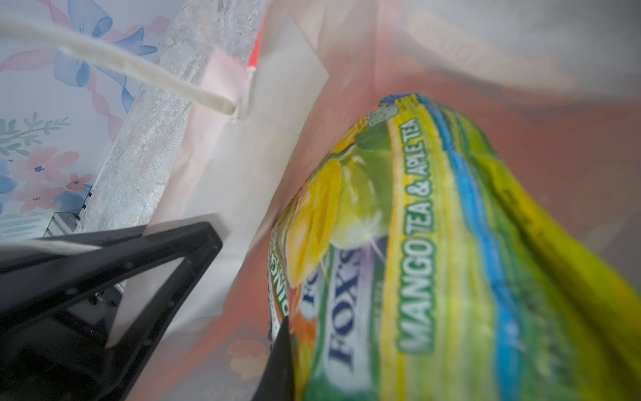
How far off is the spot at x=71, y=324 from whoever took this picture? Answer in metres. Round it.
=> 0.09 metres.
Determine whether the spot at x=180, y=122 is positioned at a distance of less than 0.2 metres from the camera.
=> No.
